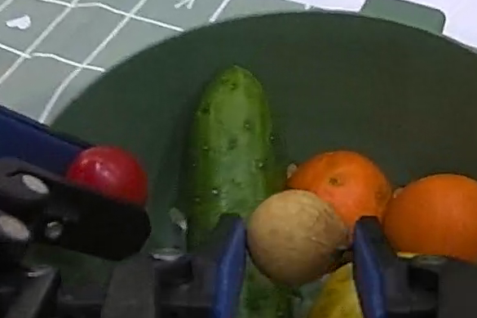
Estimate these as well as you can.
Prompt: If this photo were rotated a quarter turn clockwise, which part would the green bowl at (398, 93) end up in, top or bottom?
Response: bottom

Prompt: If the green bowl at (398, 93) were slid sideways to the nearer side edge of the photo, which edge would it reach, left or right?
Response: right

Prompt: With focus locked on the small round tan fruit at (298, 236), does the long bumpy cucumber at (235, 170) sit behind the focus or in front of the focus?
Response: behind the focus

